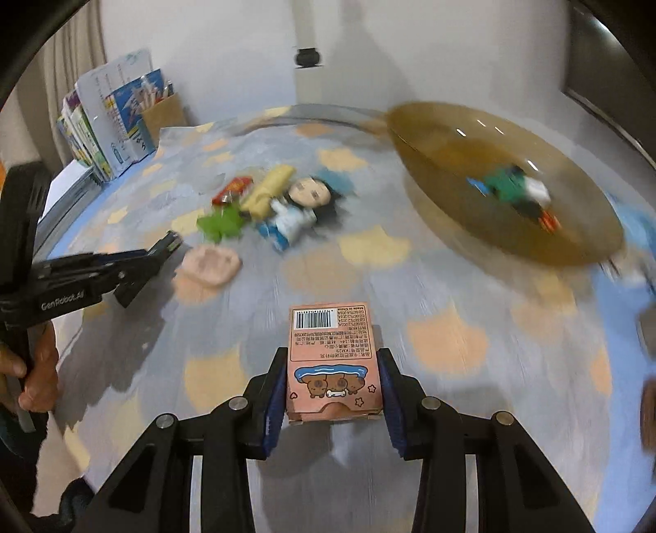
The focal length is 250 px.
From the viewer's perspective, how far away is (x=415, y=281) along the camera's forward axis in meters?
0.171

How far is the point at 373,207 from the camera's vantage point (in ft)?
0.723

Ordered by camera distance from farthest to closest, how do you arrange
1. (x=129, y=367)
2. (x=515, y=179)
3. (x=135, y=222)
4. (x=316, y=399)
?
(x=135, y=222) → (x=515, y=179) → (x=129, y=367) → (x=316, y=399)

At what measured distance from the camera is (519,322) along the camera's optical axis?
0.471 feet

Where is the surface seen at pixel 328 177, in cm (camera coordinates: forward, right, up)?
(23.1, -0.2, 10.9)

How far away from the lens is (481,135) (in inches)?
9.60

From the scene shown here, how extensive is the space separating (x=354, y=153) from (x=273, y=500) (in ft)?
1.118

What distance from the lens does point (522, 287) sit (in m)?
0.160

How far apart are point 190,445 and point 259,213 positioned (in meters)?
0.172

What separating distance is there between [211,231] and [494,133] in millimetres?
361

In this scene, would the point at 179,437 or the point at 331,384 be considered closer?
the point at 179,437

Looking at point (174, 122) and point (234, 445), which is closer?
point (234, 445)

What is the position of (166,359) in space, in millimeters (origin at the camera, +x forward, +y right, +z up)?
(147, -116, -50)

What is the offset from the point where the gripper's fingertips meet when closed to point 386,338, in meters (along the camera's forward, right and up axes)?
(0.019, 0.033, 0.006)

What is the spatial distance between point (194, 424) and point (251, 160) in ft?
1.012

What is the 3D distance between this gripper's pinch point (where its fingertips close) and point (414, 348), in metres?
0.051

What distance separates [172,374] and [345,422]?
117mm

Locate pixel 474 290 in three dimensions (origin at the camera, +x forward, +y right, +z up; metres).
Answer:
(0.162, 0.104, -0.001)

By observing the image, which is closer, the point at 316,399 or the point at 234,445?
the point at 234,445

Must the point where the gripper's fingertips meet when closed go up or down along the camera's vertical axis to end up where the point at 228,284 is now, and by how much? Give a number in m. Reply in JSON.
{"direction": "up", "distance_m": 0.040}

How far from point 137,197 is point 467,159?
1.584 feet

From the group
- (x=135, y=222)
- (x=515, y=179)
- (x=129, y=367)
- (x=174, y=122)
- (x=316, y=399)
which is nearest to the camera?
(x=316, y=399)

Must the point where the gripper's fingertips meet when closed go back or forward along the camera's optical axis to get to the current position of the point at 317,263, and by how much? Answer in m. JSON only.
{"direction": "forward", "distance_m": 0.057}

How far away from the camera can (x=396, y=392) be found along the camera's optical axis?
0.274 feet

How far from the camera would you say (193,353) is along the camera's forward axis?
14.9 cm

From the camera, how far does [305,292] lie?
17.2 centimetres

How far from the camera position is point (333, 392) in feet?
0.335
